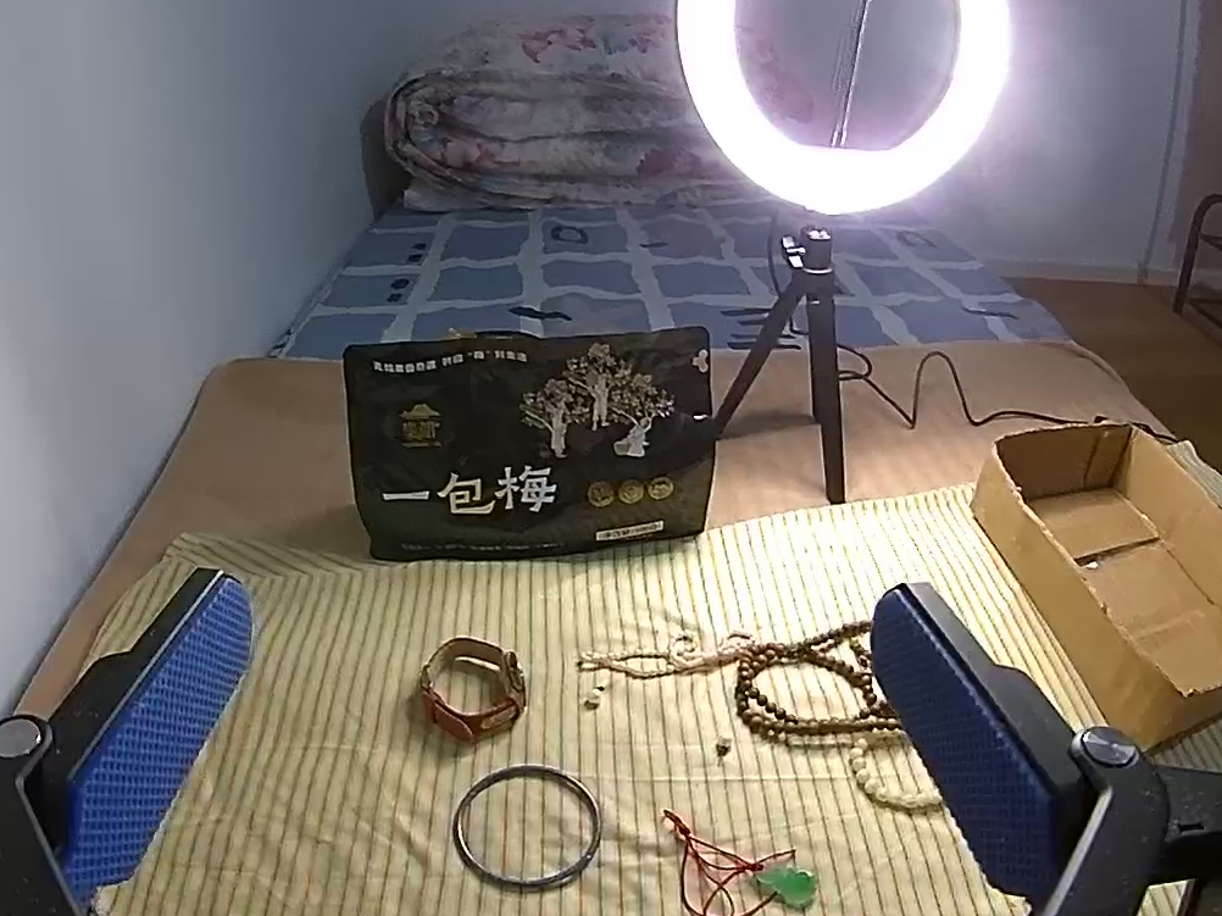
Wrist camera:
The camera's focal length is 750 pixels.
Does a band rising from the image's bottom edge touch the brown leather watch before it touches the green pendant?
no
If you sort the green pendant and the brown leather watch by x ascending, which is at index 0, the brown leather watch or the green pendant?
the brown leather watch
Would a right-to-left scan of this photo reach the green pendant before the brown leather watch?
yes
